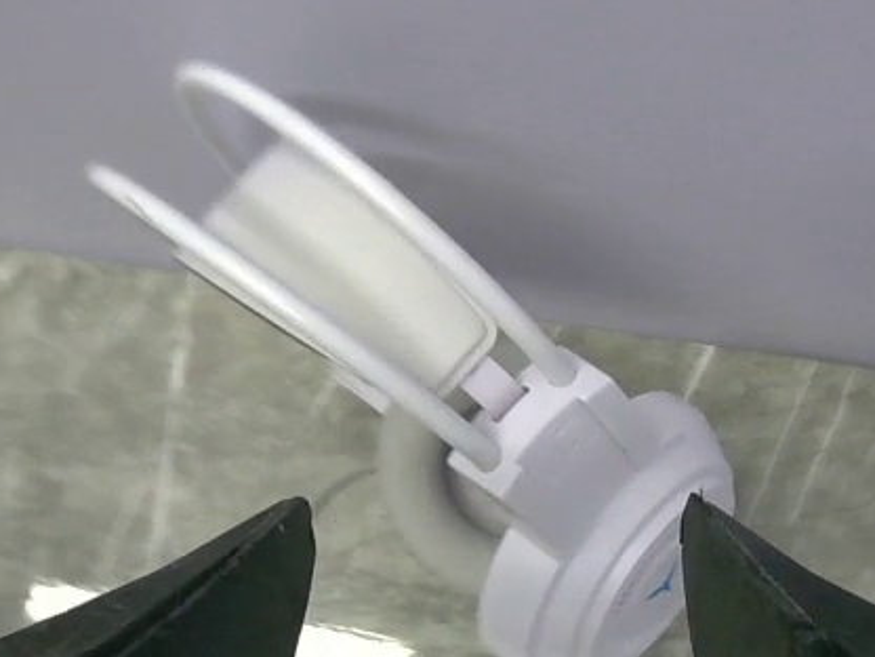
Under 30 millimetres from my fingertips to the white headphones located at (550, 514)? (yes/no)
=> no
